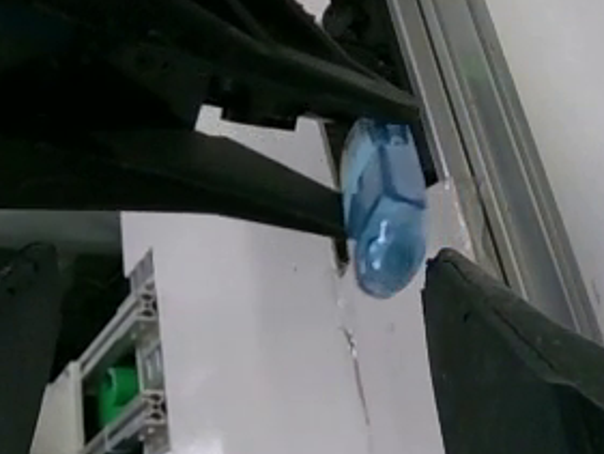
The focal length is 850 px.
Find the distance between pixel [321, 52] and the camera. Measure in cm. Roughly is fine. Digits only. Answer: 22
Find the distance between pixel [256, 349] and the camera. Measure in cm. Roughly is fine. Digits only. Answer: 76
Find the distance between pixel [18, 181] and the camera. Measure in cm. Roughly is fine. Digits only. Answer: 21
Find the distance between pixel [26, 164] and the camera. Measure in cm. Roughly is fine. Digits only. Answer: 21
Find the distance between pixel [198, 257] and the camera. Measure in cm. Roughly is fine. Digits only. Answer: 89
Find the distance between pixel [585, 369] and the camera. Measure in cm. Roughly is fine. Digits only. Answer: 9
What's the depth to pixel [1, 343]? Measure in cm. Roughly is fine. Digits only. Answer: 12
